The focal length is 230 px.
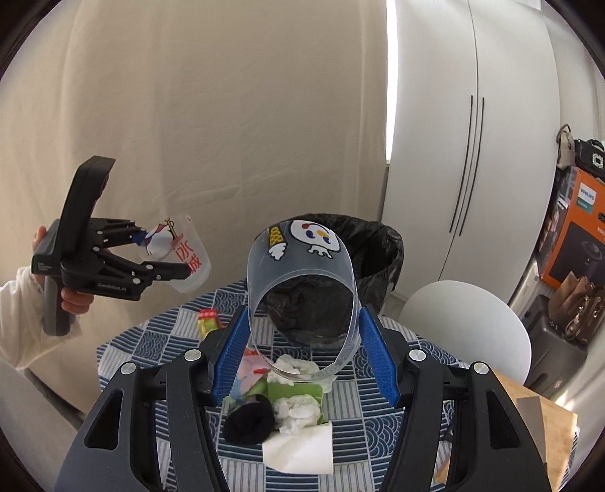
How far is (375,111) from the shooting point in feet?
3.282

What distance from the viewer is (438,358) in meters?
0.365

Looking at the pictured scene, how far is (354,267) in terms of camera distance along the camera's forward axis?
50.9cm

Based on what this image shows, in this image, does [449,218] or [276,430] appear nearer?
[276,430]

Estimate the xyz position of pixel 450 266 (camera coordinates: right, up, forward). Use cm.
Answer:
(89.1, -9.0, 118.6)

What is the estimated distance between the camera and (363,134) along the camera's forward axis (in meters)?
0.997

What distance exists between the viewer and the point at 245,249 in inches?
31.77

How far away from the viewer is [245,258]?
82.1 cm

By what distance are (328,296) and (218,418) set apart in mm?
259

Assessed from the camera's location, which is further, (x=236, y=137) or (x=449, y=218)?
(x=449, y=218)

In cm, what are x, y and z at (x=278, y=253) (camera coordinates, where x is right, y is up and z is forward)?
(-1.3, -0.1, 13.0)

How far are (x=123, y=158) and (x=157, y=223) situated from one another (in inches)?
8.09

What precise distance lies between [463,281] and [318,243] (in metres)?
1.404

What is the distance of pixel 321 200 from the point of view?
38.84 inches

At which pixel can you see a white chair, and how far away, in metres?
(465, 322), 0.441 metres

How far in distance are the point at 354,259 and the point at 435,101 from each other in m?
1.093

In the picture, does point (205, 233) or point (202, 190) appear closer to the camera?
point (202, 190)

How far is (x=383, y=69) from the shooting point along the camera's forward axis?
91.3 cm
